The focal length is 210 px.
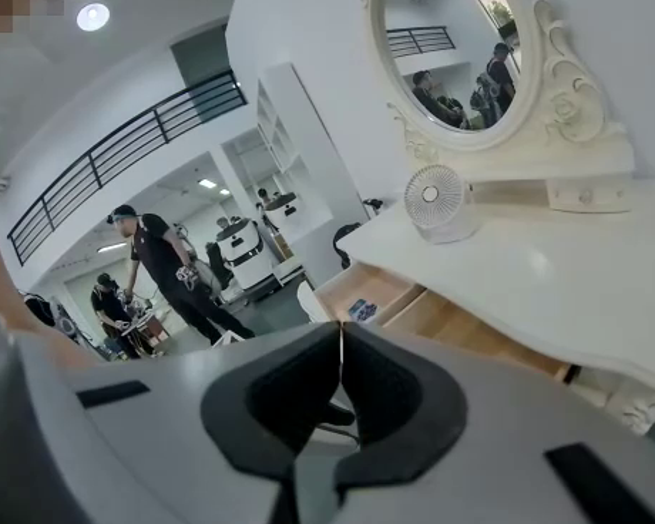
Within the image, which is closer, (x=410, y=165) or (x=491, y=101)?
(x=491, y=101)

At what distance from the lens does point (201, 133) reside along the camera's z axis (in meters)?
3.220

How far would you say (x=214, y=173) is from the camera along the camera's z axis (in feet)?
12.767

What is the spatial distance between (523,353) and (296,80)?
1795 millimetres

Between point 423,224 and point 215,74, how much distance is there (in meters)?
5.041

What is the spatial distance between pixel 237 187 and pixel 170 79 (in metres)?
2.841

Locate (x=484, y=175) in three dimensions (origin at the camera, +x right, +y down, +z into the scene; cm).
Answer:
(38.6, -19.9, 41.7)

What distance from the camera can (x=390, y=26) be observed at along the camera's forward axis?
429 mm

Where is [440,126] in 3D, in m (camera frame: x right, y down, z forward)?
(0.369, -0.434, 0.552)

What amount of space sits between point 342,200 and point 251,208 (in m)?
2.633

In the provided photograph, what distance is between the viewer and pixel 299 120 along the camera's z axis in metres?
1.284

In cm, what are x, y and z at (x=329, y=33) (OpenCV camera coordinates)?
(-1.5, -105.7, 66.6)

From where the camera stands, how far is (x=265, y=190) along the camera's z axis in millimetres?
3736

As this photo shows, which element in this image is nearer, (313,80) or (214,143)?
(313,80)

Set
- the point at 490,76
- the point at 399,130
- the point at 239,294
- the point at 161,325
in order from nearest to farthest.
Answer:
the point at 490,76 < the point at 399,130 < the point at 239,294 < the point at 161,325

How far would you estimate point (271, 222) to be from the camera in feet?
10.296

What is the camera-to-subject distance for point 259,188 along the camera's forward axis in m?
3.706

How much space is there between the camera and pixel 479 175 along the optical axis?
434 mm

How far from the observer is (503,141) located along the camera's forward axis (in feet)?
1.276

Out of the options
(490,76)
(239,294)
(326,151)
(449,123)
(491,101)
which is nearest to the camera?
(490,76)

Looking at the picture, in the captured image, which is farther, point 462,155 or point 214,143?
point 214,143

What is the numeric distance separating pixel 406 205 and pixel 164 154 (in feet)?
15.132

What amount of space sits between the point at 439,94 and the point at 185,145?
4.347 meters
